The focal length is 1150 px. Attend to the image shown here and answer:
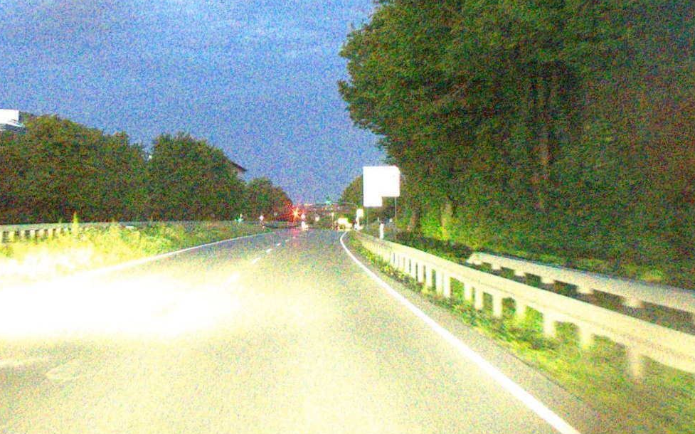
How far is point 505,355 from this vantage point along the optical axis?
42.5 ft

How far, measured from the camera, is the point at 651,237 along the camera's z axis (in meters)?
17.2

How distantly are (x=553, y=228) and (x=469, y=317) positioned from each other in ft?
20.9

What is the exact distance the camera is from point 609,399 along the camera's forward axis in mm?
10032

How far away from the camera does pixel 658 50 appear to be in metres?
17.9

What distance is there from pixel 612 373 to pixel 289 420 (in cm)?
414

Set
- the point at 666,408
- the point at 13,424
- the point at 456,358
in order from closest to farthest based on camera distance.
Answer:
the point at 13,424, the point at 666,408, the point at 456,358

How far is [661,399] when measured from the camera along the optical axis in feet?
35.3

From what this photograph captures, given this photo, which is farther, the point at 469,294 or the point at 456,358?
the point at 469,294

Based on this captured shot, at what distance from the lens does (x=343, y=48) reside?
1877 inches

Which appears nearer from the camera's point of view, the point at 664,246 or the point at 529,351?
the point at 529,351

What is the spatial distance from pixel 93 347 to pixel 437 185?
32.5 metres

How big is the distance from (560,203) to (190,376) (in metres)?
14.5

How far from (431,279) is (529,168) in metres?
3.67

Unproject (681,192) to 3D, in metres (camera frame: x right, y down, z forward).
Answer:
(5.23, -0.37, 18.20)

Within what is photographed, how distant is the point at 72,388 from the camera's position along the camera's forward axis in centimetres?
995

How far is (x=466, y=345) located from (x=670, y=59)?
761cm

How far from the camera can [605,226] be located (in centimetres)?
1983

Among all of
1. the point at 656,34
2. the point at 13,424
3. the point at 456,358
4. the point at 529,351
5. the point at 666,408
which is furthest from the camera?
the point at 656,34

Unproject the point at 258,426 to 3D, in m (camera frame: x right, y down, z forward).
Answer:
(-0.65, 1.46, 8.37)

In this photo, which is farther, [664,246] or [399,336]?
[664,246]

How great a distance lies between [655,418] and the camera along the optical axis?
912 centimetres

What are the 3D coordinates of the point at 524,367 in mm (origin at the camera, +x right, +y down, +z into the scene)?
(1819, 1471, 11872)
